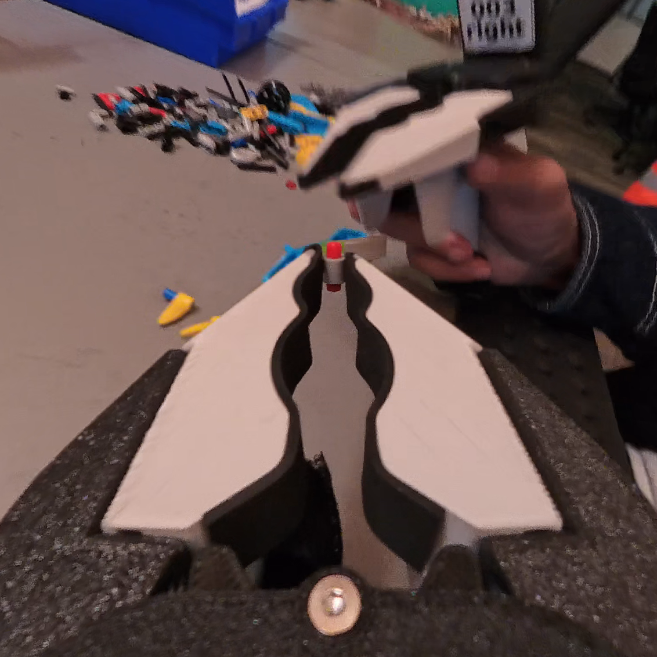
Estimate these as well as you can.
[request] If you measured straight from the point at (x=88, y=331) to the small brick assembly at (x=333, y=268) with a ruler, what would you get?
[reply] About 142 mm, straight-line.
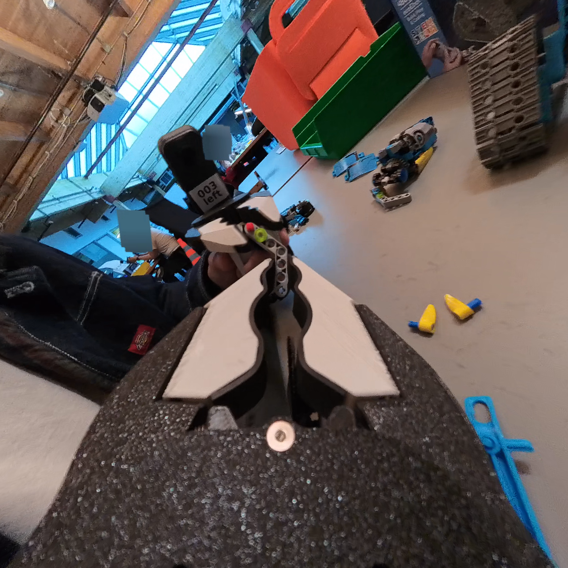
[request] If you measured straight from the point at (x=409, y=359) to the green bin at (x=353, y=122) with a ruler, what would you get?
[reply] About 577 mm, straight-line.
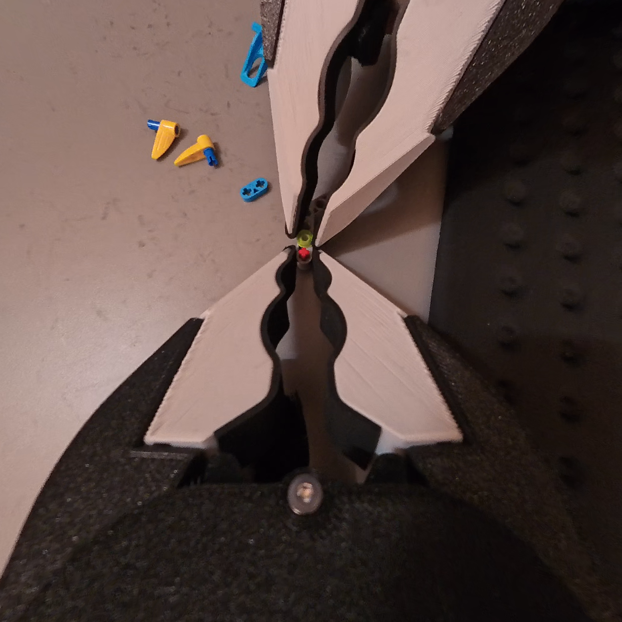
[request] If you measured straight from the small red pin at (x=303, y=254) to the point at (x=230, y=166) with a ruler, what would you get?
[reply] About 68 mm, straight-line.
